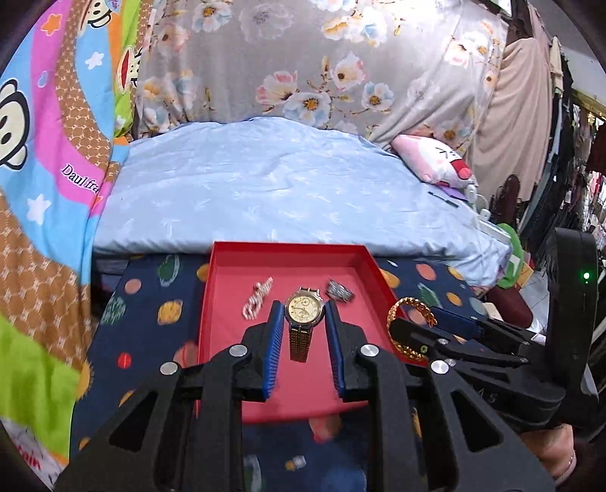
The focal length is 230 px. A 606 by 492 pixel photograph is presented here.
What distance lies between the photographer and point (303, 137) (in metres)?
0.93

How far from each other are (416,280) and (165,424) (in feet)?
1.46

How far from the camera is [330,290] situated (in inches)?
13.29

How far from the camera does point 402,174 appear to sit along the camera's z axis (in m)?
0.89

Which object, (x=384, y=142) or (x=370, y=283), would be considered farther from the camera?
(x=384, y=142)

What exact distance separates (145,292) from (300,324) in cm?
28.8

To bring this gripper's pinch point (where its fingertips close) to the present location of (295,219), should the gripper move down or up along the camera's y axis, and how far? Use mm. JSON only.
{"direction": "up", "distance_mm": 84}

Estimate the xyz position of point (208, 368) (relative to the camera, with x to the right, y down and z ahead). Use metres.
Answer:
(-0.031, 0.039, 0.063)

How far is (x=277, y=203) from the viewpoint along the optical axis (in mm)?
464

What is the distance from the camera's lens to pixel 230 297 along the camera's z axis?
306 millimetres

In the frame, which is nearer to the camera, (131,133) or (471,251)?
(471,251)

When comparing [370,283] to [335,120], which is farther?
[335,120]

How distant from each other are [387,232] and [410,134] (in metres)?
0.86

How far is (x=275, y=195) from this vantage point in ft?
1.60

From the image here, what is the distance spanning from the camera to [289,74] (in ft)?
2.66

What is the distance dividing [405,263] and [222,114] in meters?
0.97

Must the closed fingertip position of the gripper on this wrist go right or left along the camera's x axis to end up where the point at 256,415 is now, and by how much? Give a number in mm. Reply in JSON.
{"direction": "left", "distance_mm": 47}

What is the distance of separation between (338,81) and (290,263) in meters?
0.93

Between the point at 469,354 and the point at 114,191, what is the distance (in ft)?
2.04

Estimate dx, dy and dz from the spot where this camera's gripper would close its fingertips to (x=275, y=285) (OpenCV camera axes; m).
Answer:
(-0.040, 0.023, 0.208)

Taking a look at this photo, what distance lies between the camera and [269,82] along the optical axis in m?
0.83

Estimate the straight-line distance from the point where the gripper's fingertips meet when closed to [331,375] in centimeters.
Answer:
16.3

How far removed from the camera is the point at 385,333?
0.30 m

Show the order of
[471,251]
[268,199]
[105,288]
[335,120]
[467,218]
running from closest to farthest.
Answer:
[105,288] → [268,199] → [471,251] → [467,218] → [335,120]

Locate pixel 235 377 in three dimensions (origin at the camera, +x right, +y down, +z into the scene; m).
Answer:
(-0.022, 0.042, 0.064)

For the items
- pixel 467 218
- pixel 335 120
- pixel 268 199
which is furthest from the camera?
pixel 335 120

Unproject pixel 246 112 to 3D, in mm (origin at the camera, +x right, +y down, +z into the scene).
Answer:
(-258, -614, 922)
